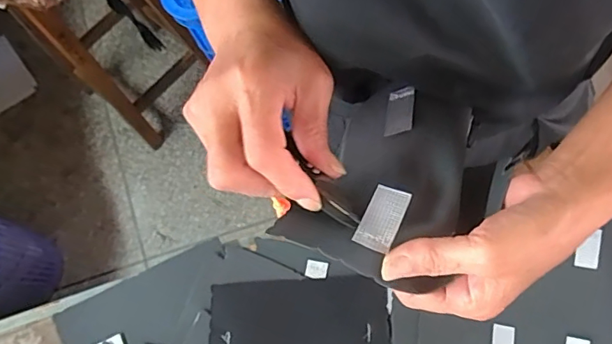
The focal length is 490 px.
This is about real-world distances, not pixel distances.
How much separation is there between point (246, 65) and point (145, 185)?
48.55 inches

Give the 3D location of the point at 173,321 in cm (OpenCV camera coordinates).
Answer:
(-12.0, 14.2, 47.7)

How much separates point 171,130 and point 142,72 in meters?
0.184

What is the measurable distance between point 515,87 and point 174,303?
1.191 ft

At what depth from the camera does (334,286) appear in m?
0.464

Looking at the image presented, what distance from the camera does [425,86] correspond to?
295mm

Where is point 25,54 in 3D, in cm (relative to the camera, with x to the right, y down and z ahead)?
(-77.9, -32.7, 157.4)

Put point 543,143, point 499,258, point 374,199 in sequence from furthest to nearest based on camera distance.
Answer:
point 543,143, point 374,199, point 499,258

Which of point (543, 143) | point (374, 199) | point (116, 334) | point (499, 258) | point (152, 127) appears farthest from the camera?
point (152, 127)

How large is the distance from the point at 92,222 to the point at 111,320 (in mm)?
975

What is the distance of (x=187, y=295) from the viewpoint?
0.480m

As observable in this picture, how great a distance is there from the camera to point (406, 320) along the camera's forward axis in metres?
0.433

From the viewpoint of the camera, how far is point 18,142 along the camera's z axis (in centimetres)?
149.1

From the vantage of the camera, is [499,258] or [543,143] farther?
[543,143]

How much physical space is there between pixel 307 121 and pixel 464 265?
111 millimetres

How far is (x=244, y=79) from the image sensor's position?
0.242m

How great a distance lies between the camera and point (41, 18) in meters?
0.968

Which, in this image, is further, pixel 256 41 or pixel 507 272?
pixel 256 41

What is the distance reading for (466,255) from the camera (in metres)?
0.223

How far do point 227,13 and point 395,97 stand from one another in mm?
116

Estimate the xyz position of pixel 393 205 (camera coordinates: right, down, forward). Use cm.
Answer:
(4.7, 1.8, 25.4)

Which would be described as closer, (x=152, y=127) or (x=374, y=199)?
(x=374, y=199)

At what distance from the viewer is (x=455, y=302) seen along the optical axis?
0.246 meters
